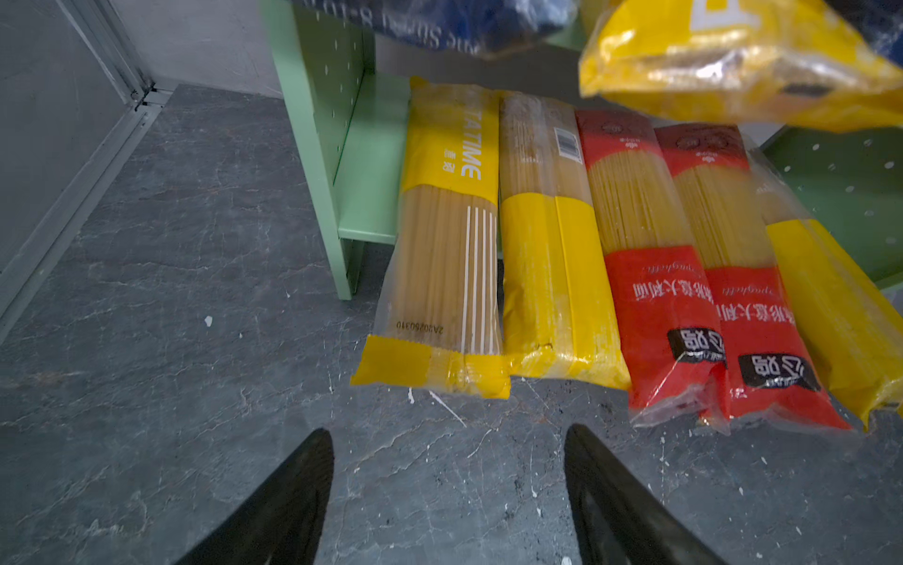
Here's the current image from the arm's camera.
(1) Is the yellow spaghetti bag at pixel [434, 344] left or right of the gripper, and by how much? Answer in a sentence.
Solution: Compared with the fingertips, the yellow spaghetti bag at pixel [434, 344] sits off to the side by 0.4 inches left.
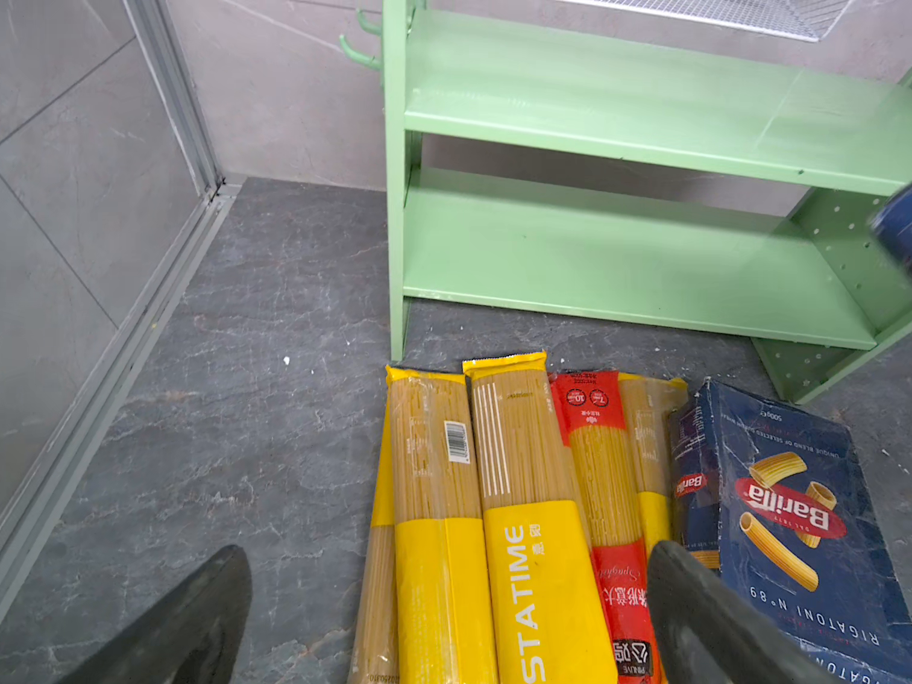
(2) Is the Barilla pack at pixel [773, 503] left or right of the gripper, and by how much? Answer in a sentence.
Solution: Compared with the fingertips, the Barilla pack at pixel [773, 503] sits off to the side by 10.7 inches right.
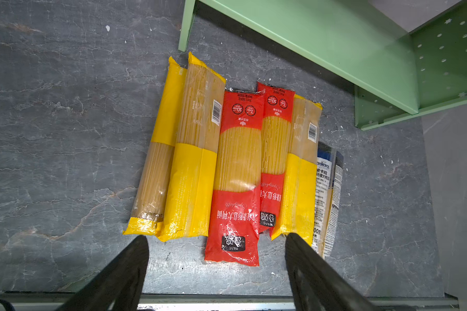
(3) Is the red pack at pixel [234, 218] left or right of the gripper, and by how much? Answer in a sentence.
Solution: Compared with the fingertips, the red pack at pixel [234, 218] sits off to the side by 1.1 inches right.
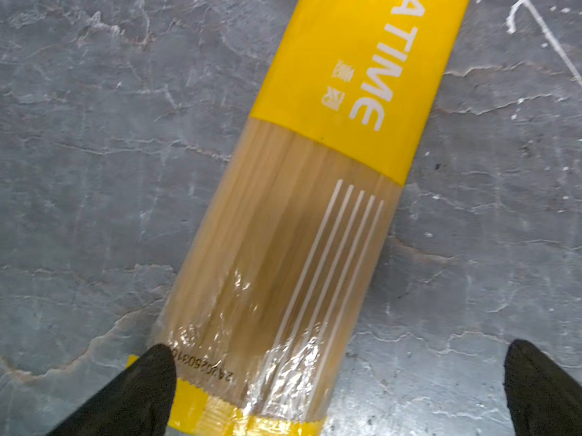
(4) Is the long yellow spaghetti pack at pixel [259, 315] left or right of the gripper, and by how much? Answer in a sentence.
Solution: Compared with the fingertips, the long yellow spaghetti pack at pixel [259, 315] sits off to the side by 1.3 inches left.
